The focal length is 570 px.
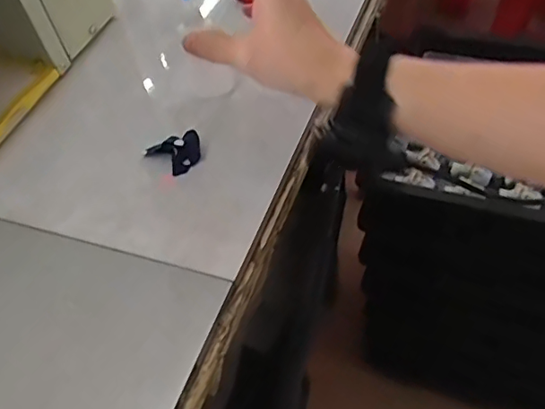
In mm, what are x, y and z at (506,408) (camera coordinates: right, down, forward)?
(393, 341, 948)

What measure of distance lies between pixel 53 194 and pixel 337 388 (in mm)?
746

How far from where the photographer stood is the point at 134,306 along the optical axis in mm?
374

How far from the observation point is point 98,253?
0.404 metres

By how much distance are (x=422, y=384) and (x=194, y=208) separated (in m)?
0.741

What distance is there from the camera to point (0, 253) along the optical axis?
410 millimetres

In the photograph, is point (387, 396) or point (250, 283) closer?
point (250, 283)

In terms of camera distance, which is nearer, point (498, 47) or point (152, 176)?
point (152, 176)

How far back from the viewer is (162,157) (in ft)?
1.481

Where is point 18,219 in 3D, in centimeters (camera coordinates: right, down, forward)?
(-19.4, 1.1, 43.1)

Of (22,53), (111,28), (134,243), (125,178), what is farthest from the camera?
(111,28)

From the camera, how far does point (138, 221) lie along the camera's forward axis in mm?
420

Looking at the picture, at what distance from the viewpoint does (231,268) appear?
0.383 metres

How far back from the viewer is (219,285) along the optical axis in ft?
1.236

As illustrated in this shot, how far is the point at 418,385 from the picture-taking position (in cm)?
101.3

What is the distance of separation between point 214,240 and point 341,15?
11.38 inches

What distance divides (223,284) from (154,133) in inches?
6.21

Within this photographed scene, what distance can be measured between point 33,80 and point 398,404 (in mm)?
832

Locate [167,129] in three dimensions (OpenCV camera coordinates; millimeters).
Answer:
(-86, -61, 461)

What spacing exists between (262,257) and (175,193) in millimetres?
87

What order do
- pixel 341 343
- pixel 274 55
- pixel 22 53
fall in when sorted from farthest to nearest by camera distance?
1. pixel 341 343
2. pixel 22 53
3. pixel 274 55

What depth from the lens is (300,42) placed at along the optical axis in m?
0.362
